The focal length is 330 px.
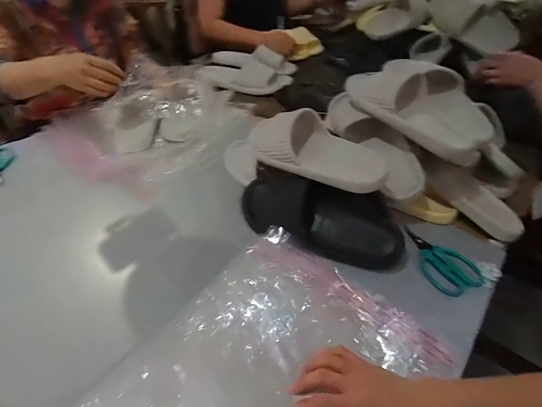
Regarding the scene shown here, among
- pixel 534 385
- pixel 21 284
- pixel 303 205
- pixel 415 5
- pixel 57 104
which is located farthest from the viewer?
pixel 415 5

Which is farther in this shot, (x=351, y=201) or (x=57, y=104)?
(x=57, y=104)

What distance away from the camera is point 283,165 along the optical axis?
562 millimetres

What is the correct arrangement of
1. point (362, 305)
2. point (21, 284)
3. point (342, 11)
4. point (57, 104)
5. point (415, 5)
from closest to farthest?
1. point (362, 305)
2. point (21, 284)
3. point (57, 104)
4. point (415, 5)
5. point (342, 11)

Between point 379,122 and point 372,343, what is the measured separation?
0.363m

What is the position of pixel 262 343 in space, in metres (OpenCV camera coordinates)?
(-0.012, 0.184, 0.450)

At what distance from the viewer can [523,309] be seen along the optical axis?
130.4 centimetres

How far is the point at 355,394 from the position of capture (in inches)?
15.69

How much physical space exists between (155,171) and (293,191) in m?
0.363

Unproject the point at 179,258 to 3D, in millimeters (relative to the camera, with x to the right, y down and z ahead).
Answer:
(-161, 96, 584)

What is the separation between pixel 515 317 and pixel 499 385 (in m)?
1.186

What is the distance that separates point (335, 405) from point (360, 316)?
12.5 cm

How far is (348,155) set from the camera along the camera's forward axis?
1.823 feet

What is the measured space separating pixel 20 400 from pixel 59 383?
0.065 m

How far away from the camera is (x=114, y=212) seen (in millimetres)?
725

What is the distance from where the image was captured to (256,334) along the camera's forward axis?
455 mm

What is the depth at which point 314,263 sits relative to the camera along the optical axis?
52.1 cm

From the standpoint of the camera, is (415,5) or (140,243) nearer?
(140,243)

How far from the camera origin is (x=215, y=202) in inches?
25.28

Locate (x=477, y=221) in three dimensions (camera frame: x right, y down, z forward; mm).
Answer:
(369, 31, 623)

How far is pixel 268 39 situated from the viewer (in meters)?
1.160

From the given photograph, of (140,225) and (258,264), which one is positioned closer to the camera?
(258,264)

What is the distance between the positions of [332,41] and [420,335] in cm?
107.7
